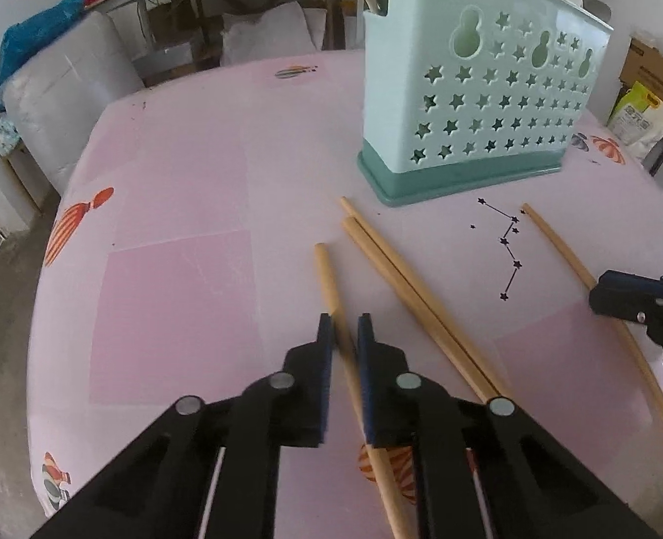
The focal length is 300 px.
From the lens, the point at (253, 74) is about 0.313 metres away.
The segment joining the point at (566, 290) and the point at (467, 364) has a length of 0.087 metres.
The point at (253, 74) and the point at (588, 254) are 0.397 metres apart.
Of the point at (165, 154) and the point at (588, 254), the one nearer the lens is the point at (588, 254).
